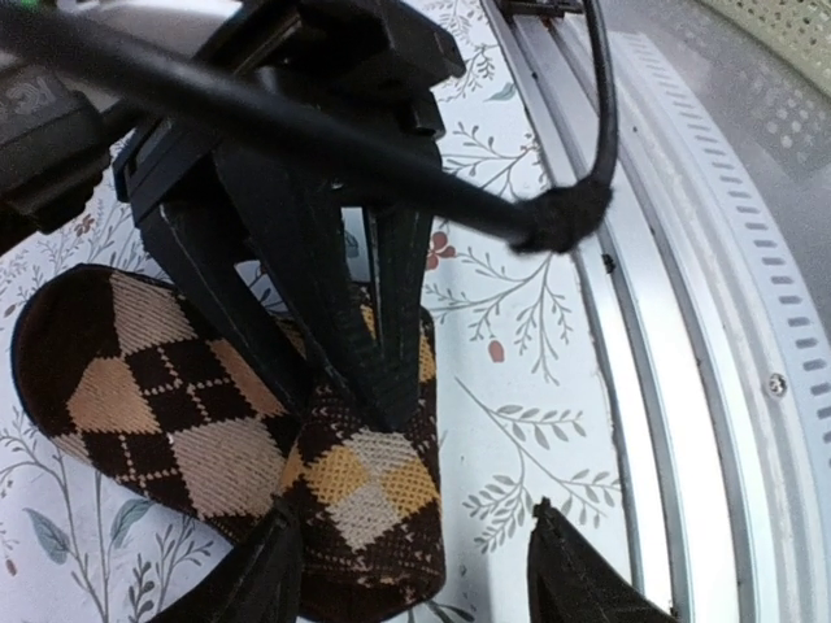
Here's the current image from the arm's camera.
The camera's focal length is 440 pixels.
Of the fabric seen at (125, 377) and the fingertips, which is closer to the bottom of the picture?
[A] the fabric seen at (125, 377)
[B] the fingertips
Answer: B
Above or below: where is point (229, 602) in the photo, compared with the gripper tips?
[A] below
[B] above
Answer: A
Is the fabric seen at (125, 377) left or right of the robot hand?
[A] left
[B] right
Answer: A
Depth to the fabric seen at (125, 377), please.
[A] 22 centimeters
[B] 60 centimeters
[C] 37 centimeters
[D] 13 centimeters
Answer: D
